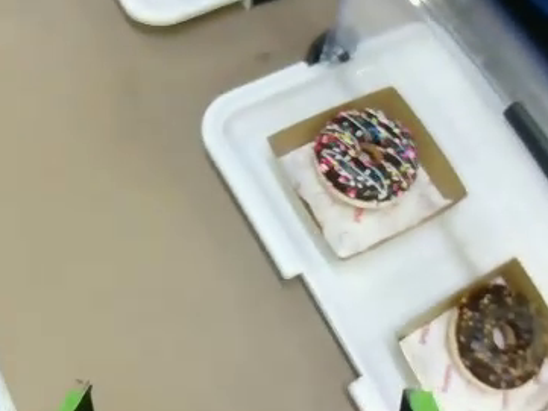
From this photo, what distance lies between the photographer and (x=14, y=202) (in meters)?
0.468

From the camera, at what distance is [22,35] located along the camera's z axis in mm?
541

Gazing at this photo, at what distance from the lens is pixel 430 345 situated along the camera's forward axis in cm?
43.0

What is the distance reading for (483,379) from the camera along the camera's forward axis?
1.369 feet

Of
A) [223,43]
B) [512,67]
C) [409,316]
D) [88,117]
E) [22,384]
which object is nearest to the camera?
[512,67]

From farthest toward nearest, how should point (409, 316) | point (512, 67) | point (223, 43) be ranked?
point (223, 43)
point (409, 316)
point (512, 67)

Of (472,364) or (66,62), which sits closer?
(472,364)

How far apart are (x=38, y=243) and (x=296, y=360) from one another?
24.7 centimetres

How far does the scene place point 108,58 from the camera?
21.17 inches

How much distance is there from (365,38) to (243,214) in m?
0.201

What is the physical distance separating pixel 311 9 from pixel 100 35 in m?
0.231

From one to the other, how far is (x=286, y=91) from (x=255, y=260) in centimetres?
16.3

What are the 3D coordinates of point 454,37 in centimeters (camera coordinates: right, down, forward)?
(12.2, -11.5, 34.9)

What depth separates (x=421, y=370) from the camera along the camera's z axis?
1.385 feet

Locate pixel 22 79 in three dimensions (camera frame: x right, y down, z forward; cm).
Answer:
(-25.7, -13.4, 51.9)

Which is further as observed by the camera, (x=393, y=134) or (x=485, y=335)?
(x=393, y=134)

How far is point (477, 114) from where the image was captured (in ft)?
1.813

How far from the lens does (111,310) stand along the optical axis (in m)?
0.441

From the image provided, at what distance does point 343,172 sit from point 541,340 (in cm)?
22.7

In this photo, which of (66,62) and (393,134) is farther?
(66,62)

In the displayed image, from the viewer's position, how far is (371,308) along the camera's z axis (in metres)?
0.458

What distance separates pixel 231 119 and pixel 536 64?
26.7 centimetres

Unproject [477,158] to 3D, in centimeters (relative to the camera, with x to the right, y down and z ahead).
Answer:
(20.5, -5.0, 53.2)
